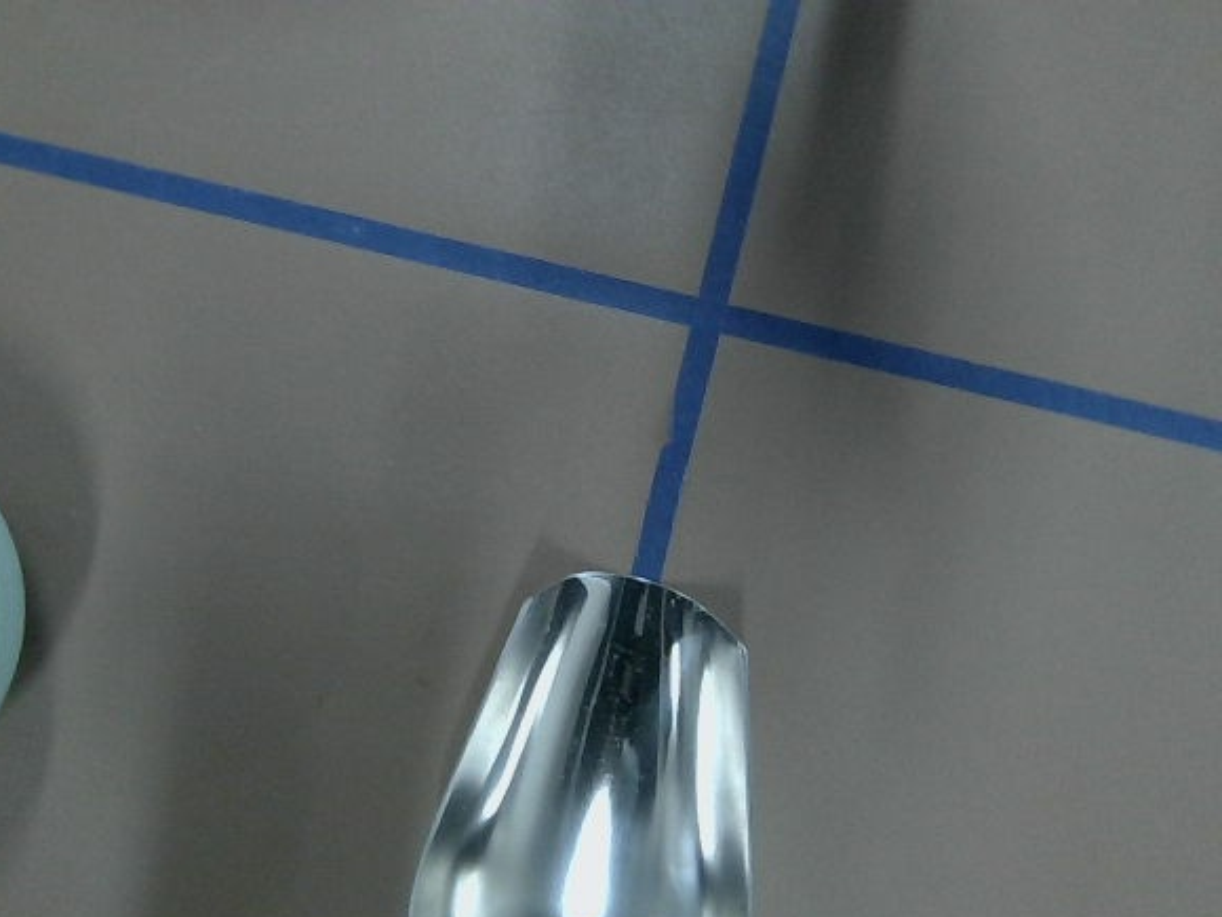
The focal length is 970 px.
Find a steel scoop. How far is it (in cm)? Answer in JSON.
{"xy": [582, 875], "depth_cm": 28.5}
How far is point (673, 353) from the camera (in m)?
0.32
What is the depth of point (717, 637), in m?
0.31
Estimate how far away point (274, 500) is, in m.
0.32
